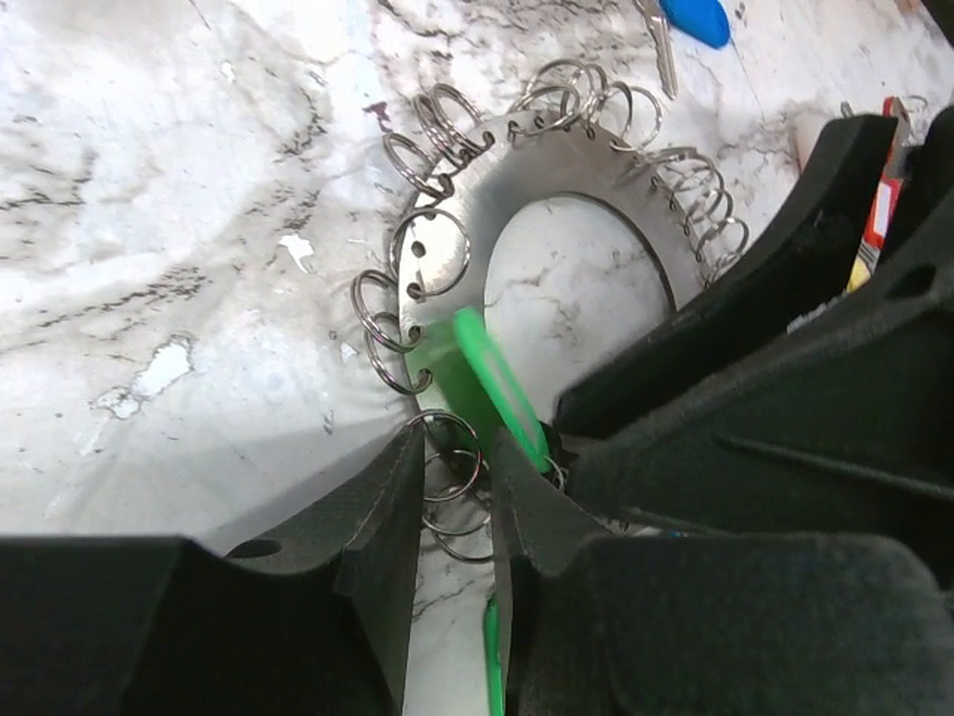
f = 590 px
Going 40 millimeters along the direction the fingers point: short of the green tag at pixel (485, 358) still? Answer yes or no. No
